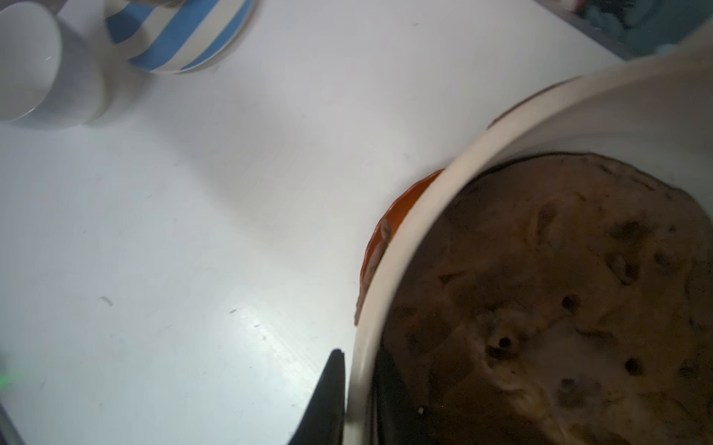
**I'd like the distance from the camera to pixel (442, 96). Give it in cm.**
24.6 cm.

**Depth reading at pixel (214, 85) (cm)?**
28.4 cm.

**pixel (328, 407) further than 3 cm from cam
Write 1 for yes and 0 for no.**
1

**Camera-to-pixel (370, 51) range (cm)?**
26.0 cm.

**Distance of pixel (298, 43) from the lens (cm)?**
27.3 cm.

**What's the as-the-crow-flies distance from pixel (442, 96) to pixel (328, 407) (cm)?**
25.8 cm.

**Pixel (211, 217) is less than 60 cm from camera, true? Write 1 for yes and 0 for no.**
1

